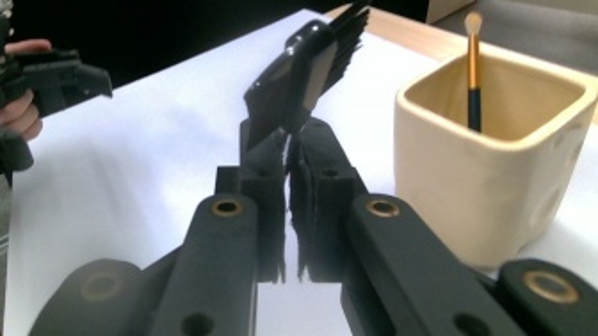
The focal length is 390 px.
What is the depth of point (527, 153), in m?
0.185
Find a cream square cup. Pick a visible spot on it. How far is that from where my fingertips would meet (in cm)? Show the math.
Where the fingertips would meet: at (277, 150), depth ≈ 11.2 cm
Cream square cup: at (481, 182), depth ≈ 20.3 cm
Ahead = object depth - fingertip depth = 20.3 - 11.2 = 9.1 cm
Right of the fingertips ≈ 11.6 cm
Down from the fingertips ≈ 2.3 cm
Distance = √(ahead² + right² + down²) = √(9.1² + 11.6² + 2.3²) = 14.9 cm
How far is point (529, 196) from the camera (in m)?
0.207
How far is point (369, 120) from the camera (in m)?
0.394
